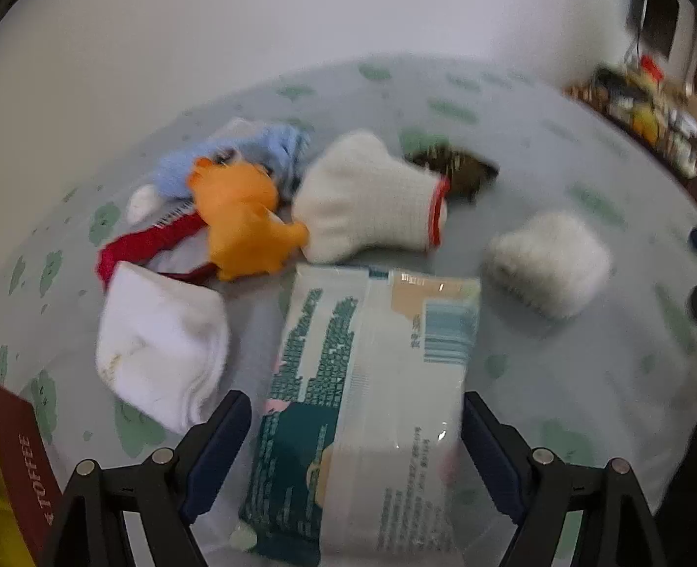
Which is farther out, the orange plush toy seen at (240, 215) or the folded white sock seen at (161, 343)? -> orange plush toy
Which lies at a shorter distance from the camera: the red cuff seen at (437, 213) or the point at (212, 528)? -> point at (212, 528)
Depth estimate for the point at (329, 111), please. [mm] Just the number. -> 293
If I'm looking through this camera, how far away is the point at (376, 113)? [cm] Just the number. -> 28.5
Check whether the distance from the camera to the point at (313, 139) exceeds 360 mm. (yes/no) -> no
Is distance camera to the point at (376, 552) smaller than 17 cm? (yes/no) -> yes
